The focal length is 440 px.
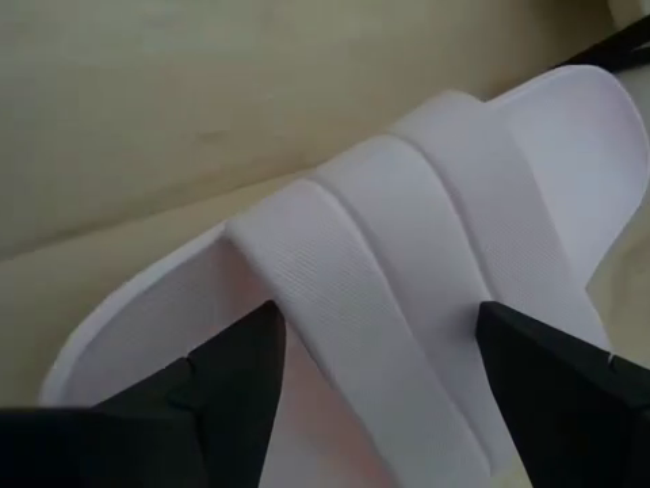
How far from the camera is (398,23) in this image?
0.683 ft

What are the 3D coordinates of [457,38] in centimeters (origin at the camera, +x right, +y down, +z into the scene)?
(6.8, -10.5, 22.2)

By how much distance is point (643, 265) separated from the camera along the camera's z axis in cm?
26.3

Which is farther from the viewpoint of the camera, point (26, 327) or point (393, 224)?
point (26, 327)

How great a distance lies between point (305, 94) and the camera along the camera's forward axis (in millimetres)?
182

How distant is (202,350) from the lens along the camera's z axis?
7.7 cm

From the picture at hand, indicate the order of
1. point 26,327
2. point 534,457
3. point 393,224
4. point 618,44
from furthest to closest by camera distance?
point 618,44
point 26,327
point 393,224
point 534,457

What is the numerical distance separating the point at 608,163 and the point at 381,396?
0.368 ft

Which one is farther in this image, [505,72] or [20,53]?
[505,72]

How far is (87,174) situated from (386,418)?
12.0 centimetres

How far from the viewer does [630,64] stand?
274mm

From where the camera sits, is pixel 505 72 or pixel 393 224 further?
pixel 505 72

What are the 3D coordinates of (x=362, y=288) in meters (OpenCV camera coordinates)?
(0.009, 0.010, 0.104)

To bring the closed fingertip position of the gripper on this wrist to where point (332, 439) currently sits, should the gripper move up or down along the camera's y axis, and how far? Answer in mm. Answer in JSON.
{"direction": "down", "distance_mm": 52}

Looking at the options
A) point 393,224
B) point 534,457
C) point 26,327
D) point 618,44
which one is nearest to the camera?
point 534,457

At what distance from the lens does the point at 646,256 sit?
26.5 centimetres

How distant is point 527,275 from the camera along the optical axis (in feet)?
0.380

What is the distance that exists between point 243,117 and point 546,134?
0.108 m

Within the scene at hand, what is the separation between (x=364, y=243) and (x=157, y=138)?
0.306 ft

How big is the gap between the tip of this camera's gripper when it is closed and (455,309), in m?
0.019

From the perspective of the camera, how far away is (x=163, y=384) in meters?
0.065

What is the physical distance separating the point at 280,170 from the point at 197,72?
47mm

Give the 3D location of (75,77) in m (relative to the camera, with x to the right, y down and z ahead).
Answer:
(-0.083, -0.055, 0.148)

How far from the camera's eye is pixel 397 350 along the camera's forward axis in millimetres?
106

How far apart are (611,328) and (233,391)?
250mm

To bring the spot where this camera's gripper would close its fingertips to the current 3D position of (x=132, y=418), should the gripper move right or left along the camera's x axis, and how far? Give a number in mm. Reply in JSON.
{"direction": "left", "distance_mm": 33}

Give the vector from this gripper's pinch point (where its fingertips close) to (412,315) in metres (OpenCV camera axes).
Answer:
(0.007, -0.003, -0.002)
